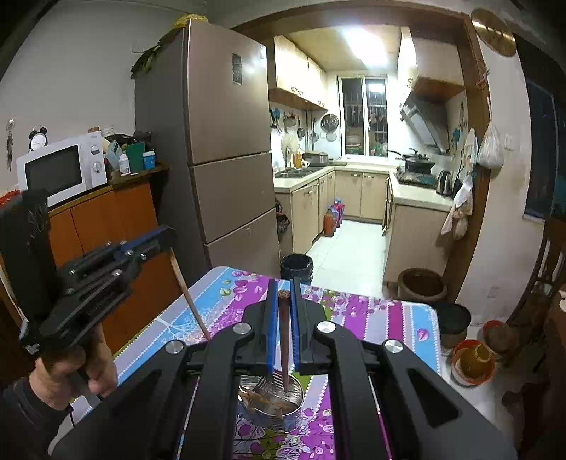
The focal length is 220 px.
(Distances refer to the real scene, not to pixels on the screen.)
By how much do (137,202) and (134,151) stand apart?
229mm

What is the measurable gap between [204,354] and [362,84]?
3.695 m

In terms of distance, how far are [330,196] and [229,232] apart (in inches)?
79.50

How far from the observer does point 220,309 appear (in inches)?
23.07

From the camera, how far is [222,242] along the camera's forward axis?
0.997 m

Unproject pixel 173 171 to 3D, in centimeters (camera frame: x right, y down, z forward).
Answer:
(-49.9, -28.5, 86.4)

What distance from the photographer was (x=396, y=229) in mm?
1428

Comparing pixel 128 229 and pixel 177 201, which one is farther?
pixel 177 201

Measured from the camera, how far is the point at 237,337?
0.072 meters

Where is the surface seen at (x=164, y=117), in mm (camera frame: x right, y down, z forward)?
(-555, -539, 788)

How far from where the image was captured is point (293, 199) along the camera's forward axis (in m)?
1.780

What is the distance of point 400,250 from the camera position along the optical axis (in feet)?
4.864

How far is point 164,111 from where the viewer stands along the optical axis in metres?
0.775

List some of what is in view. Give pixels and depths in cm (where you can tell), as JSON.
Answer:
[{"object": "black bin", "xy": [296, 265]}, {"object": "fridge", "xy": [226, 149], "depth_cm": 90.7}, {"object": "dark wooden chopstick", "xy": [283, 339]}, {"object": "round metal tin", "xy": [272, 403]}, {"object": "fork", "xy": [261, 383]}, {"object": "microwave", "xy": [61, 170]}]

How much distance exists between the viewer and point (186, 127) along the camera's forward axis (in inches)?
28.60

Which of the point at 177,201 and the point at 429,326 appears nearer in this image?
the point at 429,326

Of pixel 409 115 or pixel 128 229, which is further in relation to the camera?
pixel 409 115

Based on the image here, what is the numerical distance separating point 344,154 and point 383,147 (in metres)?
0.653
